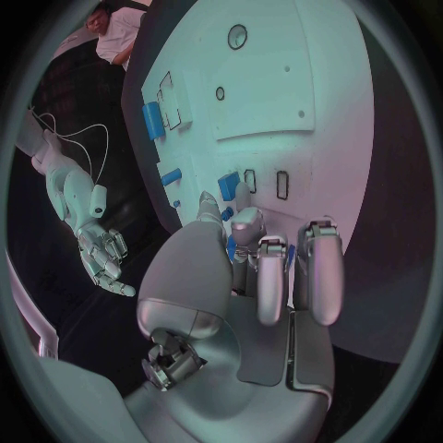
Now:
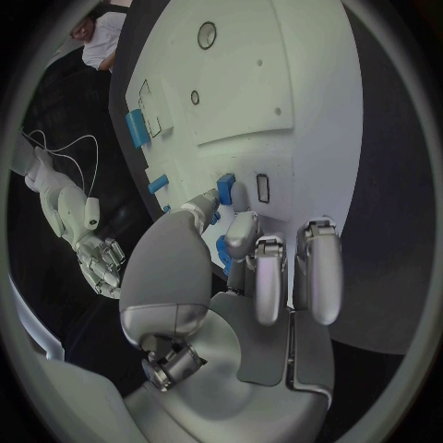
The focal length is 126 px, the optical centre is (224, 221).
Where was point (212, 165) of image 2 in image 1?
[232, 160]
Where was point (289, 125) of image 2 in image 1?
[311, 128]
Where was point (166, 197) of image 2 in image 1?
[177, 192]
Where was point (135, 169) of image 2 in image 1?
[143, 164]
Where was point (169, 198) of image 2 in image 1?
[180, 193]
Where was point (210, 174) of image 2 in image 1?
[229, 170]
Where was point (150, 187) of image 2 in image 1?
[163, 180]
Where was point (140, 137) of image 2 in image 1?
[156, 129]
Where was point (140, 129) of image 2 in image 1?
[156, 121]
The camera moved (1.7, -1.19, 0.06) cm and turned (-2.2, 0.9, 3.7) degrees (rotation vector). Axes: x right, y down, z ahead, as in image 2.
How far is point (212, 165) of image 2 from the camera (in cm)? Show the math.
In image 1: (232, 160)
Lens distortion: too large to triangulate
Estimated depth ≈ 14.2 cm
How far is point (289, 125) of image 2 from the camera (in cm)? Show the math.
In image 1: (311, 128)
Lens distortion: too large to triangulate
Estimated depth ≈ 7.4 cm
